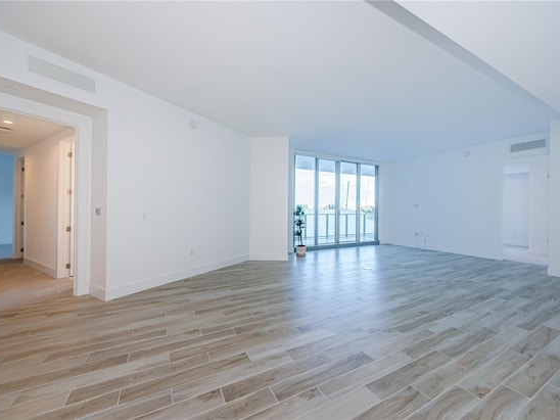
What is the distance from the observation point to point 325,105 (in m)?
4.19

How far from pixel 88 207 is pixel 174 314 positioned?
2.09 metres

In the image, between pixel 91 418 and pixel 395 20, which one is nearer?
pixel 91 418

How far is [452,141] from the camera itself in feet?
21.0

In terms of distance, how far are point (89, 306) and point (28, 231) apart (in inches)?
153

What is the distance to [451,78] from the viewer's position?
127 inches

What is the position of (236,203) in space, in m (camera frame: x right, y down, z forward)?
(-0.97, -0.14, 5.70)

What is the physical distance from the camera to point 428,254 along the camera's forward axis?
7.00 metres

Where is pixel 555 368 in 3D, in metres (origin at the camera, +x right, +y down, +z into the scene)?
(2.21, 1.27, 2.01)

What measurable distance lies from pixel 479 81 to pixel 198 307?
467cm

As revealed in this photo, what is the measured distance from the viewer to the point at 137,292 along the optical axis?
146 inches

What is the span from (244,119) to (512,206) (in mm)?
9526

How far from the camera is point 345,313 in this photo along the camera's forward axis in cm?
303

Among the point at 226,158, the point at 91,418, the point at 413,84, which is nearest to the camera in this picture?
the point at 91,418

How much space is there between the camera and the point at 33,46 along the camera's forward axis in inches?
108

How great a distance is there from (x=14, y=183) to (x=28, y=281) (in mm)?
3531

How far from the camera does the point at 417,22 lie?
2.27 m

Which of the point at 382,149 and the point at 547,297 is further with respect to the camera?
the point at 382,149

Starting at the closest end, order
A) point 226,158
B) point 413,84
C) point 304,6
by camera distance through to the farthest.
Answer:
point 304,6, point 413,84, point 226,158

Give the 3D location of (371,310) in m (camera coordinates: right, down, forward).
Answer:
(1.13, 1.24, 3.12)

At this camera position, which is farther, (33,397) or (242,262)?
(242,262)

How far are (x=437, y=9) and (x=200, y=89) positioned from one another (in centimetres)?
303

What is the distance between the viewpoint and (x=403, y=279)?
14.8 ft
